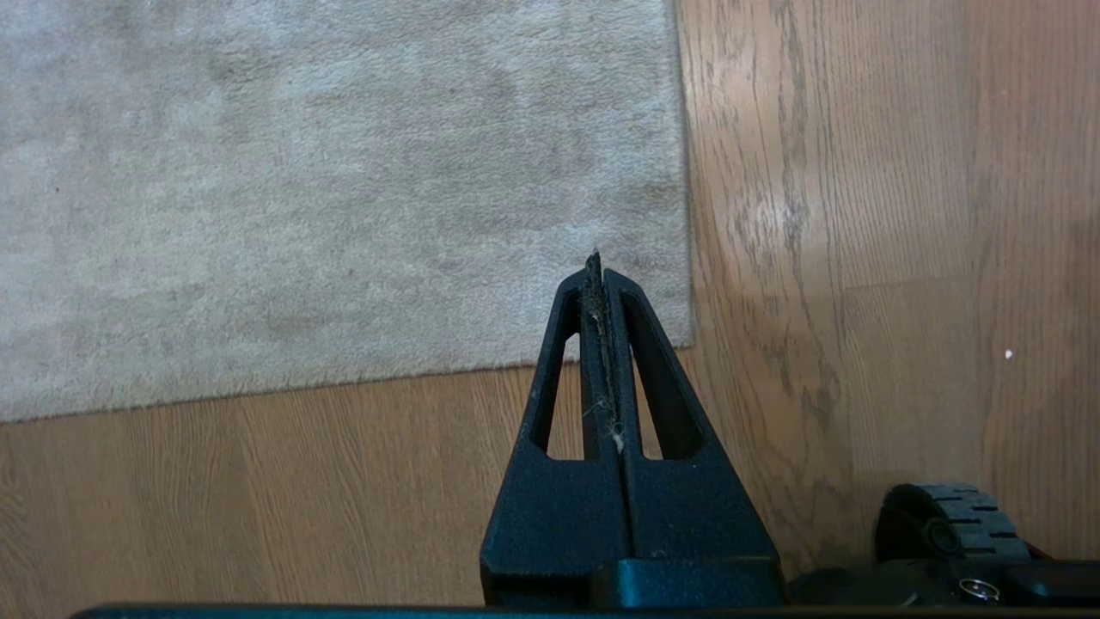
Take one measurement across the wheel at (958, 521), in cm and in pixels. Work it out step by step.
Physical span ≈ 12.0 cm
Edge pixels: (878, 523), (1010, 521)
Span in pixels = √((1010 − 878)² + (523 − 521)²) = 132 px
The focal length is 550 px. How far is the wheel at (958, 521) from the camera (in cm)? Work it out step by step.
Depth = focal length × physical span / span in pixels = 550 × 12.0 / 132 = 50.0 cm
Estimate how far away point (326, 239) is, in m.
0.56
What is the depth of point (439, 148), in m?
0.55
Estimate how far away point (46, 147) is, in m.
0.56
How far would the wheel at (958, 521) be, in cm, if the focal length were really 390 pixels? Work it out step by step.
Depth = focal length × physical span / span in pixels = 390 × 12.0 / 132 = 35.5 cm
